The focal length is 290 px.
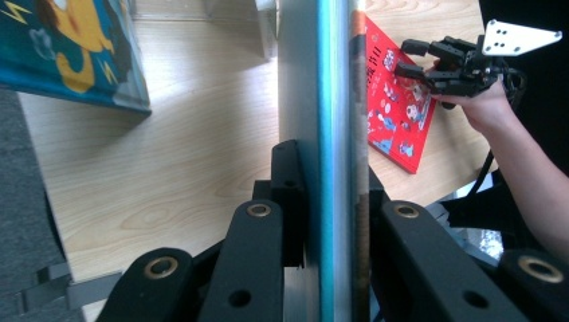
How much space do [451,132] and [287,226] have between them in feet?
1.87

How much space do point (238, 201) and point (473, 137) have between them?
0.51 m

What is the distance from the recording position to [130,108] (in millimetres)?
242

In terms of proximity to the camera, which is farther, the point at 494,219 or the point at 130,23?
the point at 494,219

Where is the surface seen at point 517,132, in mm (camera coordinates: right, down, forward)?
(363, -44, 446)

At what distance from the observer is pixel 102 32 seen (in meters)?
0.21

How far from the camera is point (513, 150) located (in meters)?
0.45

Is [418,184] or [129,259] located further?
[418,184]

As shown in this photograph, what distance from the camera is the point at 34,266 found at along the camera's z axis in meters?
0.74

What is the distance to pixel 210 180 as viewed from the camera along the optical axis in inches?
12.77

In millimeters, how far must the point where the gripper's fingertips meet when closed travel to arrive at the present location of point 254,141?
246

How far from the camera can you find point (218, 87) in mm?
336

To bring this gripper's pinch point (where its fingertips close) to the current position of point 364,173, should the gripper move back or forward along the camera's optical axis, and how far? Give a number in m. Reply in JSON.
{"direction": "back", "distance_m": 0.046}

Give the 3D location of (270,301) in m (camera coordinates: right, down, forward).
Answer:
(-0.002, 0.024, 0.048)

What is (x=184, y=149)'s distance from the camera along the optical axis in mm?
313

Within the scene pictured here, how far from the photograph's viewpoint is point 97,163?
27.5cm

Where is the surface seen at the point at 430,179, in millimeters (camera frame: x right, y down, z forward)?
(258, 33, 509)

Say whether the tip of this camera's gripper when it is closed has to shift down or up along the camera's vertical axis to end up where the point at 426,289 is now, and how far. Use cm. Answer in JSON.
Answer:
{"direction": "down", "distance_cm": 1.6}

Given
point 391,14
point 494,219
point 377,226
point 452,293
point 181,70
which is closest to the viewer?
point 452,293

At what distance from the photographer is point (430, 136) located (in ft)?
1.70

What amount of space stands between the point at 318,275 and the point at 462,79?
464mm

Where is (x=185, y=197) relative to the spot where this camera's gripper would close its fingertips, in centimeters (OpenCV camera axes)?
(-11.5, 3.4, 19.9)

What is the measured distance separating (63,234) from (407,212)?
0.30 m

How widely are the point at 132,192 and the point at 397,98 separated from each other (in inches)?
15.81

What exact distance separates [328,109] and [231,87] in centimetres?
29.4

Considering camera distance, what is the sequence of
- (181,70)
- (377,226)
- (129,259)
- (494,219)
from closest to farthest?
(377,226), (129,259), (181,70), (494,219)

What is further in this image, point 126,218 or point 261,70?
point 261,70
